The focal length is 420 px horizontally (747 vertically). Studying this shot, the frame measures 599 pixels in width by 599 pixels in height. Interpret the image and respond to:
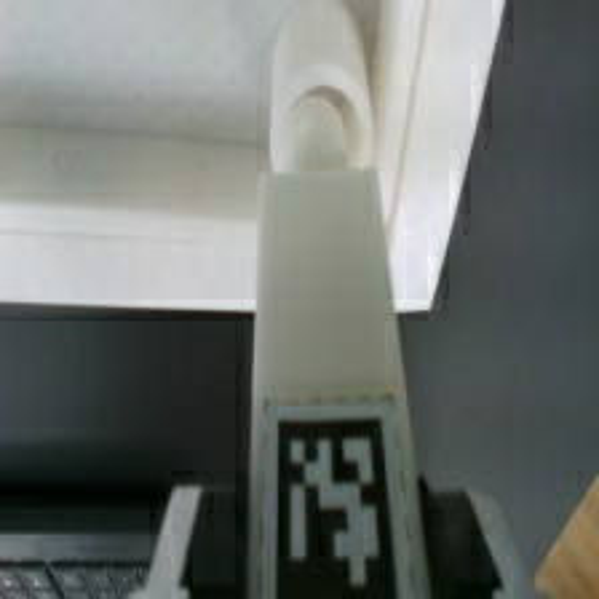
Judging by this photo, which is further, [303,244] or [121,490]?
[121,490]

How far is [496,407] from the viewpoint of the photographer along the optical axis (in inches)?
9.74

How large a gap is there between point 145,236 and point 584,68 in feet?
0.54

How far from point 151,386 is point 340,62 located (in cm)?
16.1

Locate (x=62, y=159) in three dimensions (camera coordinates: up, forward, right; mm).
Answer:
(27, 152, -86)

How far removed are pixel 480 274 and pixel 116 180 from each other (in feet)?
0.53

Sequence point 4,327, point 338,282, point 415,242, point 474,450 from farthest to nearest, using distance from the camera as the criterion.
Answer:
point 474,450, point 4,327, point 415,242, point 338,282

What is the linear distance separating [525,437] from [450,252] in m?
0.11

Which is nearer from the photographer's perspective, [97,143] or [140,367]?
[97,143]

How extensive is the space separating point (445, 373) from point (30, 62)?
8.07 inches

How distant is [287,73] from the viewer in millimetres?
124

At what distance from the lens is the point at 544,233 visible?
19.2 centimetres

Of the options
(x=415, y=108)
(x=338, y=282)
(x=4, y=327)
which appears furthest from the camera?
(x=4, y=327)

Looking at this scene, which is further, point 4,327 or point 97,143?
point 4,327

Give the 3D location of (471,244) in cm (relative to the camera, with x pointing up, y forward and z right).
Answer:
(1.3, 19.3, 7.7)

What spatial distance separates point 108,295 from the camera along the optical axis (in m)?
0.16

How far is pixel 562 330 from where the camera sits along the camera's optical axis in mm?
220

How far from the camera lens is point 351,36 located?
13.2cm

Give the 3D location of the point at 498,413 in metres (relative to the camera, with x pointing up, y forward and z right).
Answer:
(-0.039, 0.250, 0.115)

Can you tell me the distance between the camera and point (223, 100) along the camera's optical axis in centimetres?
15.5

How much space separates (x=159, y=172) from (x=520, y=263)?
16.2 centimetres

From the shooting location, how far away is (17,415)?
0.24 m

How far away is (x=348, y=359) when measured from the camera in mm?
82
